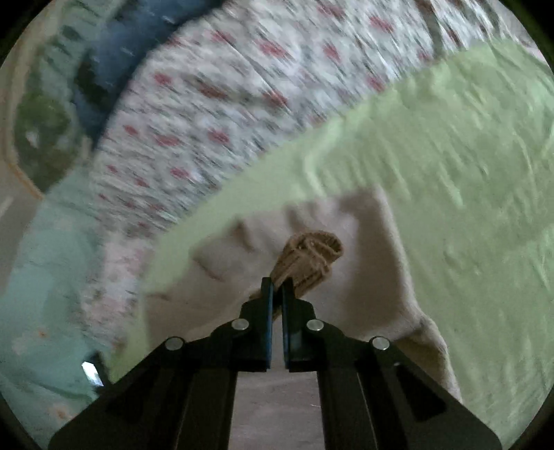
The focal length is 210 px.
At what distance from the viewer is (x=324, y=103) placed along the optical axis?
0.35m

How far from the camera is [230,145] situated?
423 millimetres

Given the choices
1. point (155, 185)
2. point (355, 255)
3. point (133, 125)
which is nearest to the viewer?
point (355, 255)

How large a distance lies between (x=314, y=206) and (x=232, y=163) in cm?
26.0

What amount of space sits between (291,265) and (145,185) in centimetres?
50.4

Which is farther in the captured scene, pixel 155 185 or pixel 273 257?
pixel 155 185

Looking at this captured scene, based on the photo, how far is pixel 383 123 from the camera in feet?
0.90

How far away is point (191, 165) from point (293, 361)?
19.00 inches

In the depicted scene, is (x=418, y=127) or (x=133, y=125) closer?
(x=418, y=127)

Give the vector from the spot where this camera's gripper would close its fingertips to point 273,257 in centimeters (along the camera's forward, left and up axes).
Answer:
(16.5, 0.3, -0.4)

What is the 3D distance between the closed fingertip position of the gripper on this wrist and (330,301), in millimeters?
105

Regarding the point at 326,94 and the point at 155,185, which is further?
the point at 155,185

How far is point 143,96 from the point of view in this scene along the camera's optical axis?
1.065ft

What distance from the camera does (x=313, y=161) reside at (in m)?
0.34

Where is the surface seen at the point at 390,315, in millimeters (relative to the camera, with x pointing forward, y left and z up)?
(147, -95, -72)

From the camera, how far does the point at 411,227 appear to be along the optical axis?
7.36 inches

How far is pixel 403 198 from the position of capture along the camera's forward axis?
208mm

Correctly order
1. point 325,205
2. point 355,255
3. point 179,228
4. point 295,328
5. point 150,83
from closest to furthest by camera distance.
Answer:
point 295,328 < point 355,255 < point 325,205 < point 150,83 < point 179,228

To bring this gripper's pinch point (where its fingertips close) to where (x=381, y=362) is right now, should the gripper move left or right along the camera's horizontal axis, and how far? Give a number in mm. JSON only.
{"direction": "right", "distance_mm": 34}

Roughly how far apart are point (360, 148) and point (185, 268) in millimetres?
413

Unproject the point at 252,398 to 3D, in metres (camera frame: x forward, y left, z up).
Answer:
(0.183, 0.025, -0.193)

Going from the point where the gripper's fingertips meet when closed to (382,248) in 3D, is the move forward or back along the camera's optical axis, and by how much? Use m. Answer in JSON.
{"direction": "forward", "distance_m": 0.058}

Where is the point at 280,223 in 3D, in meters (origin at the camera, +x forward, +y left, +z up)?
(0.296, -0.008, 0.007)

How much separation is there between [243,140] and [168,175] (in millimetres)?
206

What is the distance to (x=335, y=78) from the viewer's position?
12.37 inches

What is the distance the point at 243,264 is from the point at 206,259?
0.318 ft

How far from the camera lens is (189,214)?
0.55m
